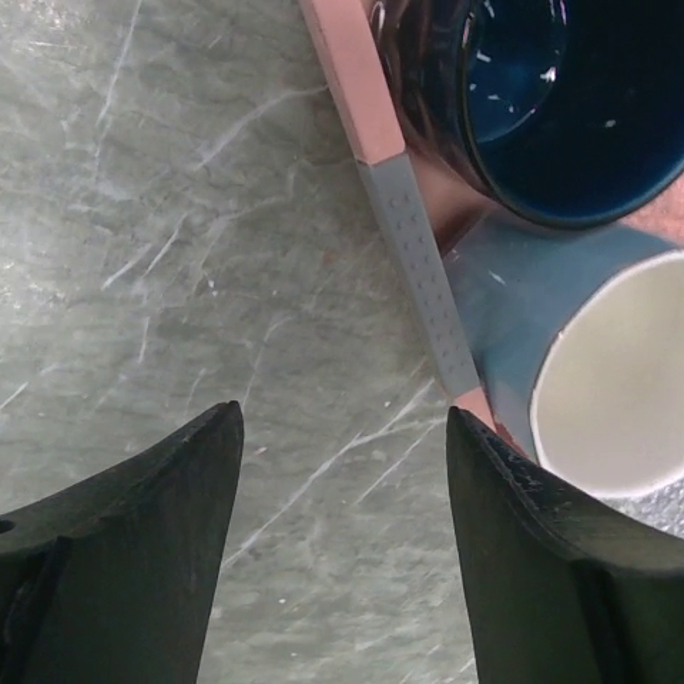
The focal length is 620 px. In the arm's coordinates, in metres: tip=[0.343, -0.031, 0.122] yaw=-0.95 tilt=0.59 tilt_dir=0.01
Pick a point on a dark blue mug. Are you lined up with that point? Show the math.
Dark blue mug: at (559, 93)
Spot straight below the gripper: (252, 280)
Error right in the picture ≈ 0.115 m
Error up in the picture ≈ 0.070 m
Picture right, in the arm's axes = (cos(yaw), sin(yaw)) = (cos(-0.95), sin(-0.95)) = (0.582, -0.813)
Picture up, in the arm's axes = (-sin(yaw), cos(yaw)) = (0.813, 0.582)
Move = error right × picture right + error up × picture up = 0.115 × (0.582, -0.813) + 0.070 × (0.813, 0.582) = (0.124, -0.053) m
New position = tip + move = (0.343, -0.031) + (0.124, -0.053) = (0.467, -0.084) m
Length of the move = √(0.124² + (-0.053)²) = 0.135 m
Lined up (within 0.02 m)? 0.135 ≥ 0.02, so no
